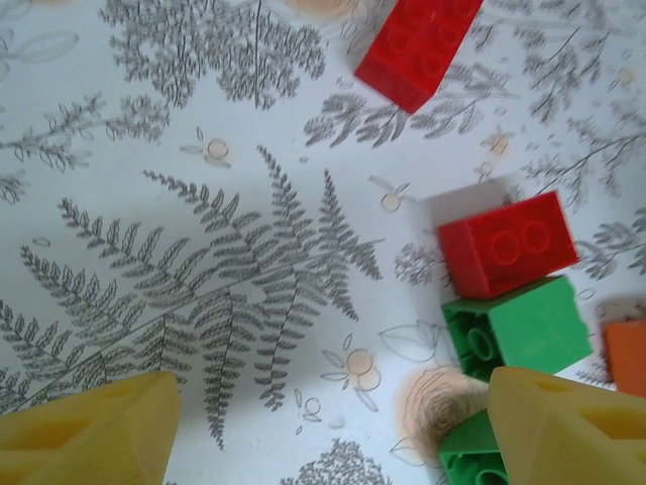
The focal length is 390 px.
Input: Determine the left-right offset of the red brick at column 507, row 246 from the fingertips. Answer in centimetres.
Output: Right 6.9 centimetres
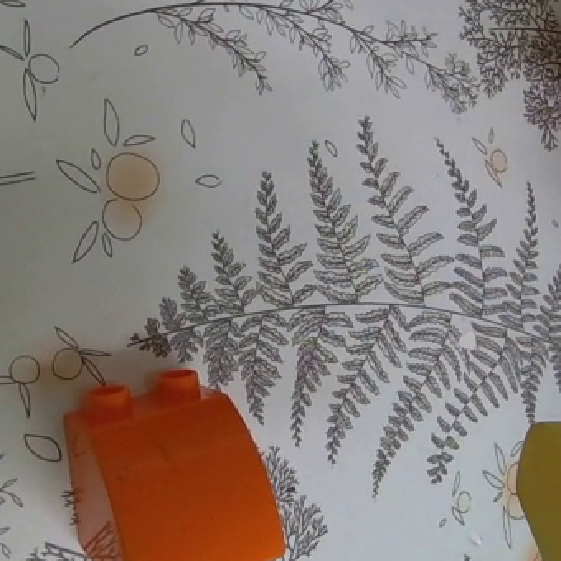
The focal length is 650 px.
Input: Determine the left-right offset of the curved orange lego at column 172, row 492 from the fingertips. Answer in centimetres.
Output: Left 0.6 centimetres
